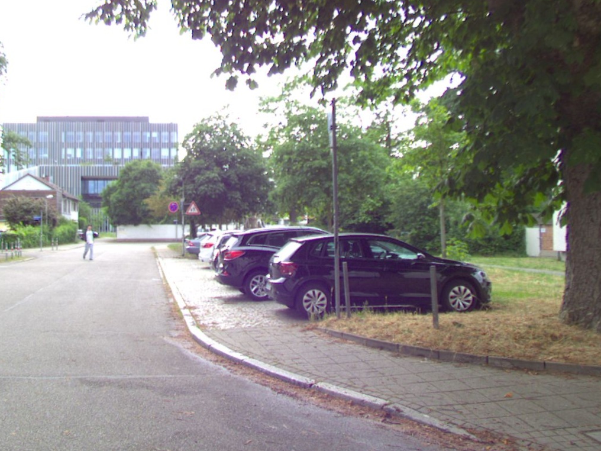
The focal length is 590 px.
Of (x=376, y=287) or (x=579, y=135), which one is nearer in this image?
(x=579, y=135)

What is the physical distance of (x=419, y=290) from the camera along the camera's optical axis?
10.9 meters

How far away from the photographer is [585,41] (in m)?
6.11

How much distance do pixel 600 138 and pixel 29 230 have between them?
4844cm

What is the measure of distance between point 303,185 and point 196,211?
31.0ft

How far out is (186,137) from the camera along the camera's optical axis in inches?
1353

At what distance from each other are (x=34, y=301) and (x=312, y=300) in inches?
251

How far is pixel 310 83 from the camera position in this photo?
11.5 meters

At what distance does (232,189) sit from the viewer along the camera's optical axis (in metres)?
33.7

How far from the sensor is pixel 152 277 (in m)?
21.1

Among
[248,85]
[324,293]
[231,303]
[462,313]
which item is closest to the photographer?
[248,85]

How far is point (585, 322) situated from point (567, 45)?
312 centimetres

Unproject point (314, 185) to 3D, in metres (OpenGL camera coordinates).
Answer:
(0.56, 1.73, -26.67)

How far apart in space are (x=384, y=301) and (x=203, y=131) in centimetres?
2587

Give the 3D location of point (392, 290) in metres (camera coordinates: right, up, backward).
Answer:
(1.52, -1.07, -10.64)

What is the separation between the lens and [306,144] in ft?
85.3

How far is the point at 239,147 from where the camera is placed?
111ft

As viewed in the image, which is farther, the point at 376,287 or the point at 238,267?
the point at 238,267

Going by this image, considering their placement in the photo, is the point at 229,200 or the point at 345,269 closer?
the point at 345,269

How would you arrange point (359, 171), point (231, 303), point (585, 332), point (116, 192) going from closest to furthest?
point (585, 332) < point (231, 303) < point (359, 171) < point (116, 192)

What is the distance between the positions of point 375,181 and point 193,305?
14523 mm

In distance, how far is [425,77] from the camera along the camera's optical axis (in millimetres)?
12243

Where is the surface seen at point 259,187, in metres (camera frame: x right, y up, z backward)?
(-2.63, 2.31, -37.34)
